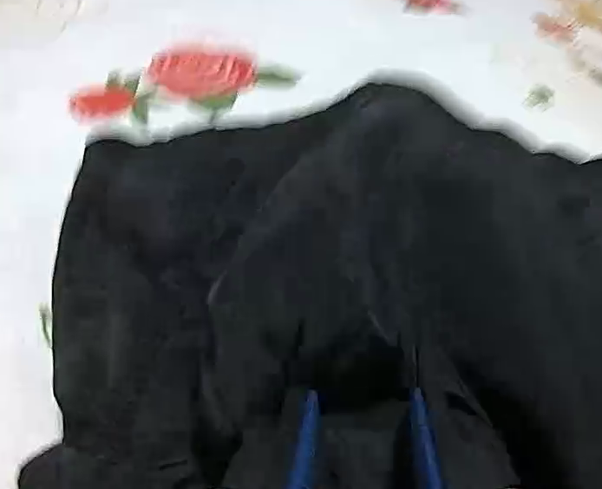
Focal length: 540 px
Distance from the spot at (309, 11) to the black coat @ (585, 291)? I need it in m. 0.468 m
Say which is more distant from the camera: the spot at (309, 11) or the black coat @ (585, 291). The spot at (309, 11)
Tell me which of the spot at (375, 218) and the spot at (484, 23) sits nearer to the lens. The spot at (375, 218)
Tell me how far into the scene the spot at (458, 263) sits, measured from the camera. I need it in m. 0.143 m
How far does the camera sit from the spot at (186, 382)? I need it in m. 0.127 m
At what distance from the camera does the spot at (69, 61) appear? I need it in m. 0.377 m
